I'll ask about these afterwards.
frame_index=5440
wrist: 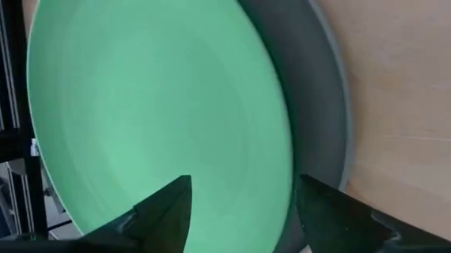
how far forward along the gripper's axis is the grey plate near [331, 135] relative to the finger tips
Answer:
4.4 centimetres along the approach axis.
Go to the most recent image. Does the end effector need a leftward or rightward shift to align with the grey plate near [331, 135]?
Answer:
My answer: right.
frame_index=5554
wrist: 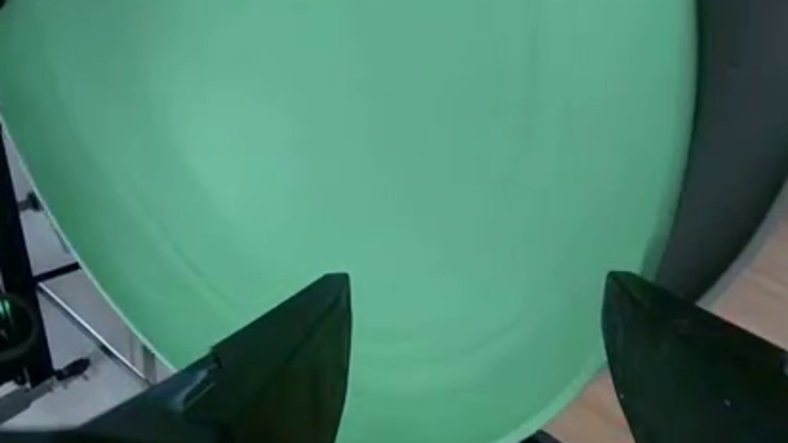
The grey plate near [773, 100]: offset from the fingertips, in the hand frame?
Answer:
About 6.6 centimetres right, 2.7 centimetres up and 3.5 centimetres forward.
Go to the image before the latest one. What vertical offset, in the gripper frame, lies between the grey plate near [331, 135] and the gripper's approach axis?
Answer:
A correction of 0.7 centimetres up.
